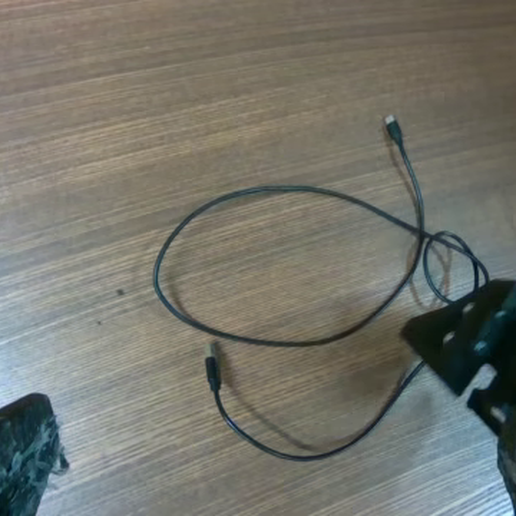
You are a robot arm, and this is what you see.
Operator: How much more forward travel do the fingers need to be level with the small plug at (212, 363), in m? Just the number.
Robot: 0.199
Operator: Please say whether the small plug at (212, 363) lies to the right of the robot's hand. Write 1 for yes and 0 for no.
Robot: 0
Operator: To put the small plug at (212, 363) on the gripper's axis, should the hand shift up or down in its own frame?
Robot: down
